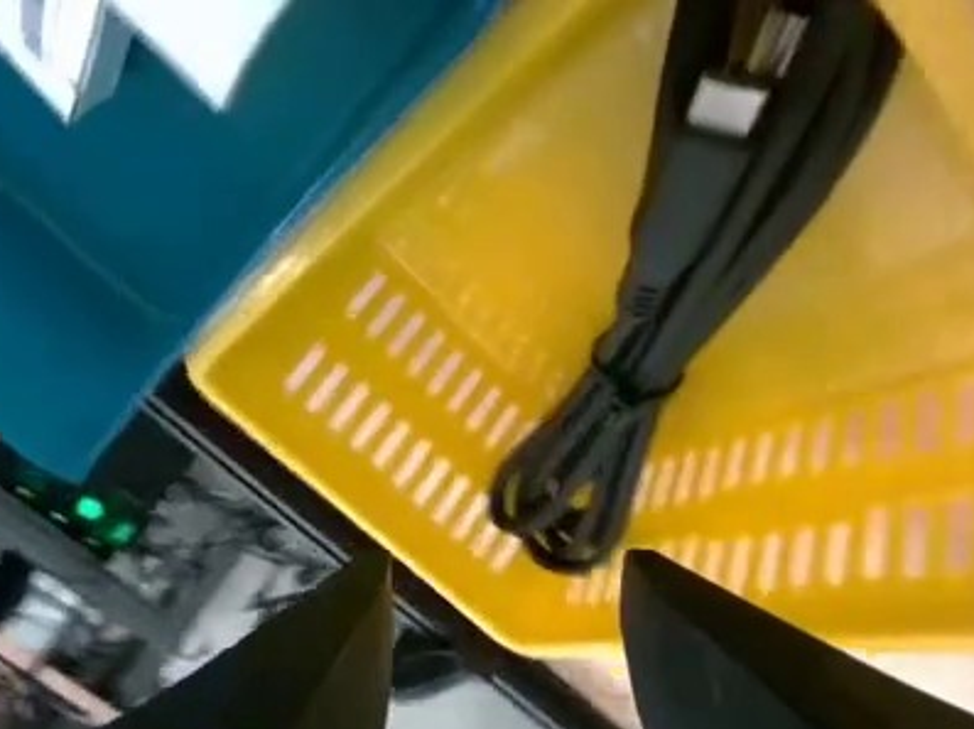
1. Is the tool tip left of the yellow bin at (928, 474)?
yes
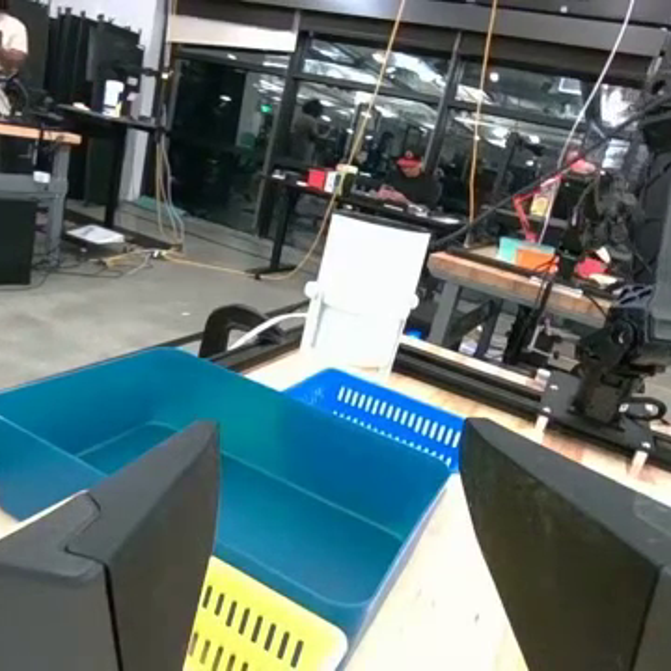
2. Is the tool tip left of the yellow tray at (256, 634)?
no
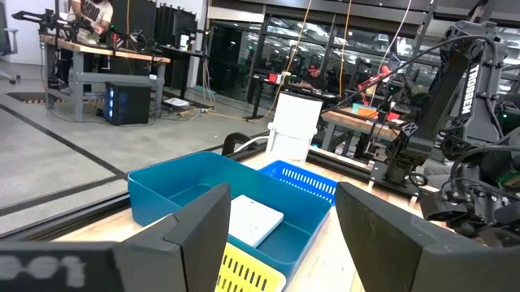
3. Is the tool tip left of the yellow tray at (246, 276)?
no
